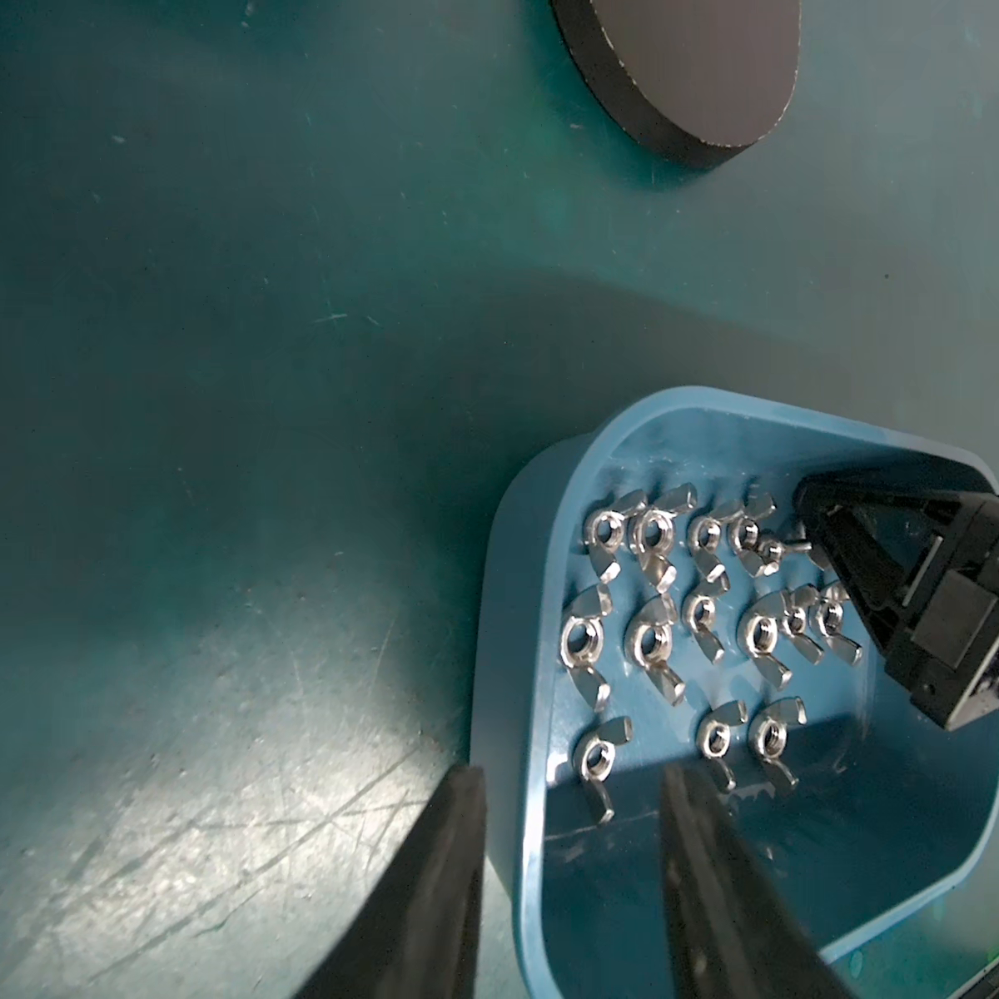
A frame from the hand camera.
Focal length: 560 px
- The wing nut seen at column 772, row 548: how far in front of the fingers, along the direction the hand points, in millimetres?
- To be level with the wing nut seen at column 772, row 548, the gripper must still advance 149 millimetres.
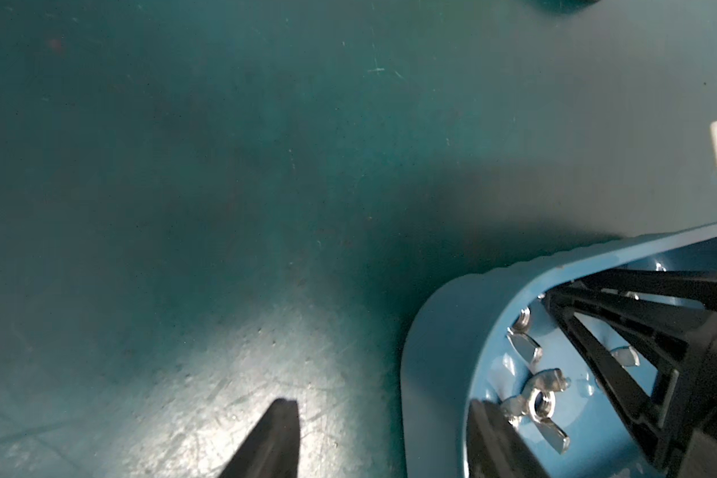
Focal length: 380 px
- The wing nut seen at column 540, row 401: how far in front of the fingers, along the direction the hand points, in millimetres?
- To be level with the wing nut seen at column 540, row 401, the gripper must still advance 77 millimetres.
